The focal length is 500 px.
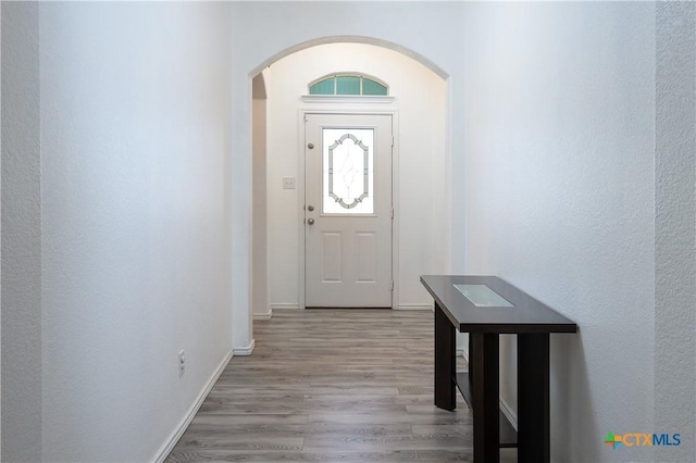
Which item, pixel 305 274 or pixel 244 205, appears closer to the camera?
pixel 244 205

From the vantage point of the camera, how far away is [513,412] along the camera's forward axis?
2.30 meters

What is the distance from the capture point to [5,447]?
104cm

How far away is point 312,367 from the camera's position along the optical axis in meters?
3.21

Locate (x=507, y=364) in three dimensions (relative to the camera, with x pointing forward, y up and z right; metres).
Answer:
(2.43, -0.65, 0.78)

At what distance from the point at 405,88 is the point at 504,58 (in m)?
2.58

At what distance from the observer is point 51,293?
4.00 ft

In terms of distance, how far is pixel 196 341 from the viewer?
2.53 m

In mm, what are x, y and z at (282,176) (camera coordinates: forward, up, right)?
(5082, 564, -675)

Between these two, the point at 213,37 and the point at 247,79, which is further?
the point at 247,79

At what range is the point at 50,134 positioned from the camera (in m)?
1.21

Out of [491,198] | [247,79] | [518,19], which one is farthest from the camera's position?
[247,79]

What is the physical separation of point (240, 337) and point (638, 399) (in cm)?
269

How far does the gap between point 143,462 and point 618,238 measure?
176 centimetres

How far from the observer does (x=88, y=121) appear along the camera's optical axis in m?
1.41

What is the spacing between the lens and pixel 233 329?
3.47 m

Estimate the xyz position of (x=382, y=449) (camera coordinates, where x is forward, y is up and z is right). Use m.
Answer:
(2.11, -0.93, 0.15)

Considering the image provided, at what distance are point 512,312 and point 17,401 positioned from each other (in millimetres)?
1472

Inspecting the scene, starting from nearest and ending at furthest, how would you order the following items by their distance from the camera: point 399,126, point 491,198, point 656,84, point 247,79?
point 656,84 < point 491,198 < point 247,79 < point 399,126

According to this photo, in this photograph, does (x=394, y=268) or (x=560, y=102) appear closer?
(x=560, y=102)

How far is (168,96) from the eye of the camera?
6.83ft

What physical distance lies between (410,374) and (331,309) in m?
2.11

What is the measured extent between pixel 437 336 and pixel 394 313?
7.81ft
